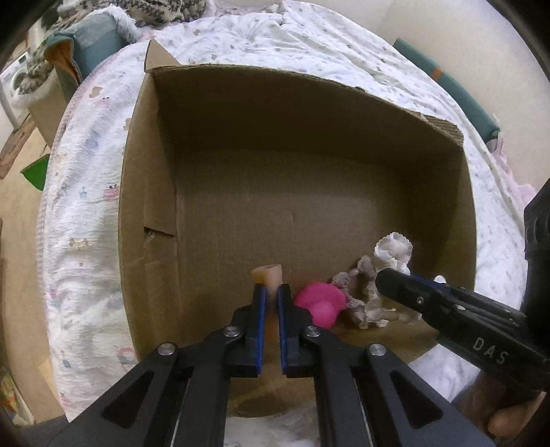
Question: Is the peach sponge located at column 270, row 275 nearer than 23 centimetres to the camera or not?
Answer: yep

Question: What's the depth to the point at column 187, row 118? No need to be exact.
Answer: Somewhere near 12 centimetres.

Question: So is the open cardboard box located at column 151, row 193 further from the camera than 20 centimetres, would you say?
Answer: nope

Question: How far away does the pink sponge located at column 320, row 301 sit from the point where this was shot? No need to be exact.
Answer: 17 centimetres from the camera.

